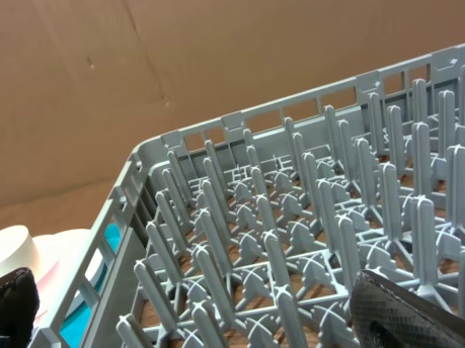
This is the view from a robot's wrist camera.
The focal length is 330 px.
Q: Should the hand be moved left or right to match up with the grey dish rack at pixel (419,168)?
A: right
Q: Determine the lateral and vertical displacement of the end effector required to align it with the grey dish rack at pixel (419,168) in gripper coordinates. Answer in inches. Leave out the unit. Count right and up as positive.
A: (8.8, -2.5)
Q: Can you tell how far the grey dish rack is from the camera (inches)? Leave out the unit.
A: 12.7
